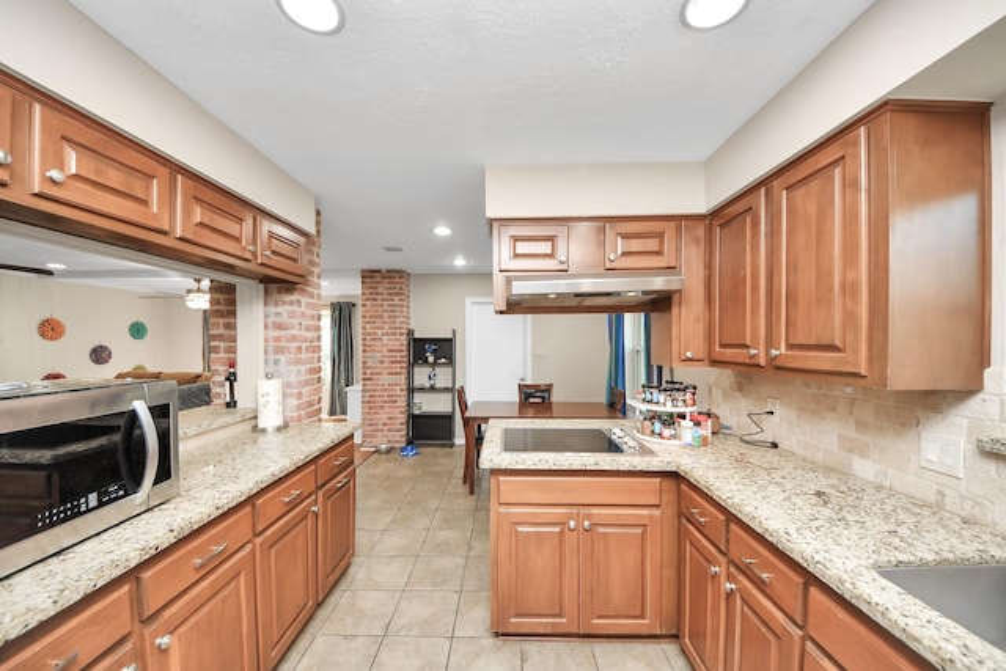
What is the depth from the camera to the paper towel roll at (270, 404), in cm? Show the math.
Edges: (271, 377), (271, 430)
True span across the line of sight ≈ 31.0 cm
Span in the image = 430 - 377 = 53 px
Focal length ≈ 380 px
Depth = focal length × true span / span in the image = 380 × 31.0 / 53 = 222.3 cm
